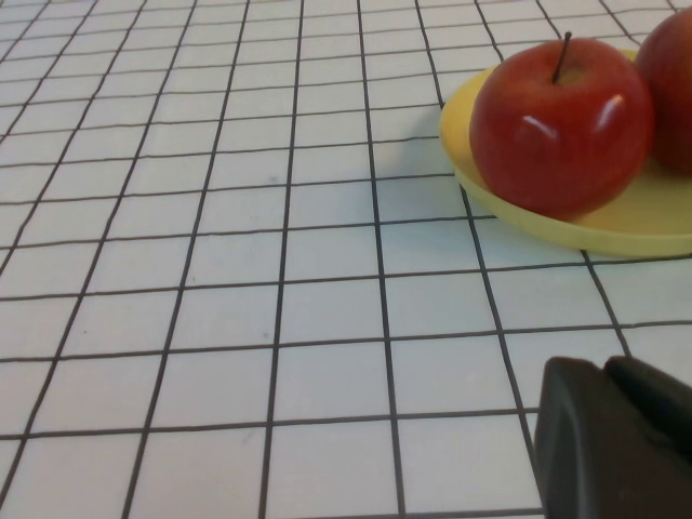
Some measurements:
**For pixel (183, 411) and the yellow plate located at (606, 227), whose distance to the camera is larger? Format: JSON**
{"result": "yellow plate located at (606, 227)"}

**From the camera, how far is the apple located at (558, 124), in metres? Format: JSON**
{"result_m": 0.281}

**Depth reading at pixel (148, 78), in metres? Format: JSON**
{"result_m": 0.491}

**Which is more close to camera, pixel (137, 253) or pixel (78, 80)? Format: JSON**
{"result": "pixel (137, 253)"}

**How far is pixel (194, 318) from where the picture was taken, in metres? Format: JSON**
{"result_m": 0.303}

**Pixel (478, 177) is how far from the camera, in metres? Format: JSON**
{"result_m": 0.344}

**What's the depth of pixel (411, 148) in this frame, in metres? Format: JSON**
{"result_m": 0.392}

